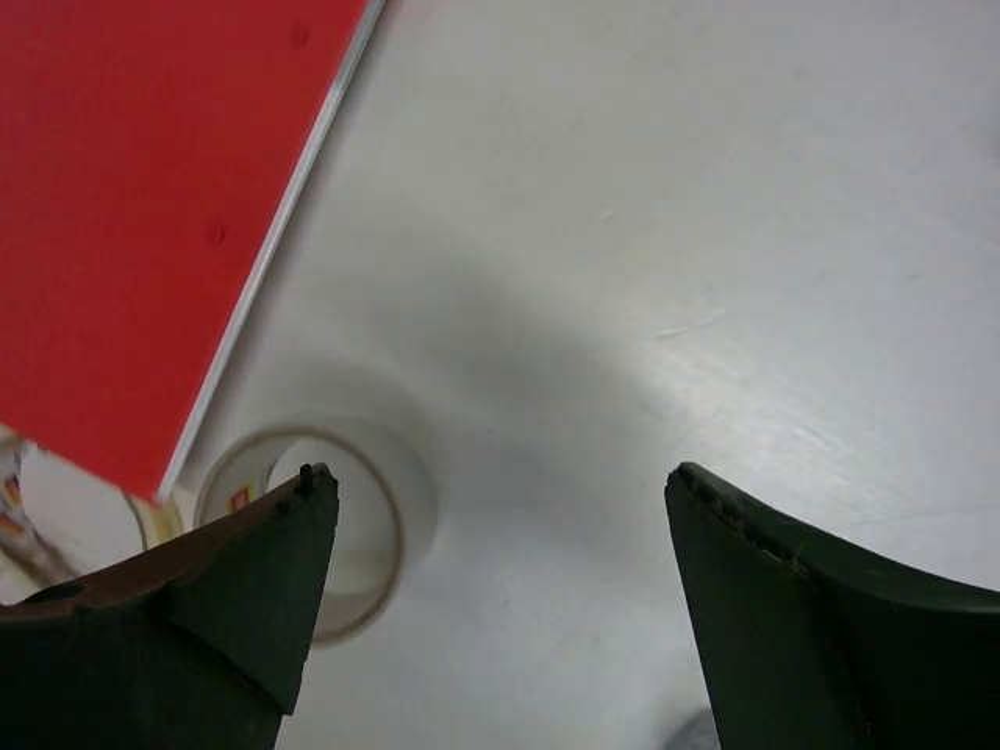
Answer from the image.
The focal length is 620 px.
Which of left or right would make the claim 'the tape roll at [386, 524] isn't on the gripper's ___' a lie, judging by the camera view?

left

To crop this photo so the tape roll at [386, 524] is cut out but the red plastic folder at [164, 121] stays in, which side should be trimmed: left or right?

right

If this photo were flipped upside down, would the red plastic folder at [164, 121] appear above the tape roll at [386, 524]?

no

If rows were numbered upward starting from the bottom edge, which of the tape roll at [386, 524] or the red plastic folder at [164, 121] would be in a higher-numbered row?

the red plastic folder

